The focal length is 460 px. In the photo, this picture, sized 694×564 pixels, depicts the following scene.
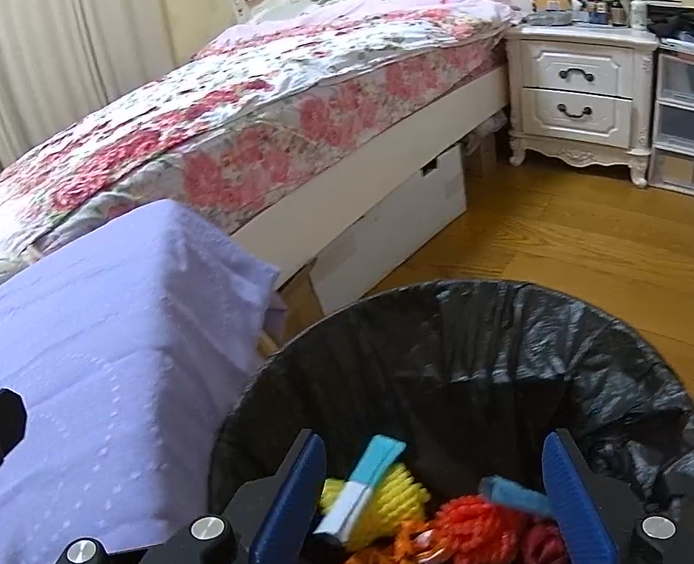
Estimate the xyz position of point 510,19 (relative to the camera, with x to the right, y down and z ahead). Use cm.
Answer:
(51.8, -93.9, 133.1)

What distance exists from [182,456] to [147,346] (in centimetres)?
6.5

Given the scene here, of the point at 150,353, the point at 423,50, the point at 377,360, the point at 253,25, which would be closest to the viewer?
the point at 150,353

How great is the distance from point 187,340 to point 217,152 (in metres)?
0.569

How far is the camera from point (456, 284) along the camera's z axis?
1.056 ft

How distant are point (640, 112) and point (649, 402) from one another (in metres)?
1.462

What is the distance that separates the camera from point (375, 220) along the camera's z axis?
1190 mm

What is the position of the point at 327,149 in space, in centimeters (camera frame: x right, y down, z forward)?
(-5.0, -28.6, 95.8)

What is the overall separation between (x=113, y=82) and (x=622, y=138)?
9.701 ft

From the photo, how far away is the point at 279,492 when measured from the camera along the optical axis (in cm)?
8.7

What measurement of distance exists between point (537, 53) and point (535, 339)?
146.1 cm

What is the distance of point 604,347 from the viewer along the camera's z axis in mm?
250

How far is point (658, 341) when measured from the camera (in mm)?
863

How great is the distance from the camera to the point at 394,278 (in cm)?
129.0

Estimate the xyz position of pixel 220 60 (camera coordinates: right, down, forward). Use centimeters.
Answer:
(-56.5, -92.9, 171.6)

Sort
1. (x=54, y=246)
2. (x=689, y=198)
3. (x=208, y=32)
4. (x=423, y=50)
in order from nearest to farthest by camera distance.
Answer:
1. (x=54, y=246)
2. (x=423, y=50)
3. (x=689, y=198)
4. (x=208, y=32)

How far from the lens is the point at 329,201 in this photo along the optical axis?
1.011 meters

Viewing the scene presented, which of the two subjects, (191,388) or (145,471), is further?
(191,388)

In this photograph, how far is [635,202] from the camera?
4.335 feet

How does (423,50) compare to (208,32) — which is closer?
(423,50)

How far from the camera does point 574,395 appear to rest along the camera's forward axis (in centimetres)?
25.5

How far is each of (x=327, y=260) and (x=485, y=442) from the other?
842 millimetres

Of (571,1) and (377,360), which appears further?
(571,1)
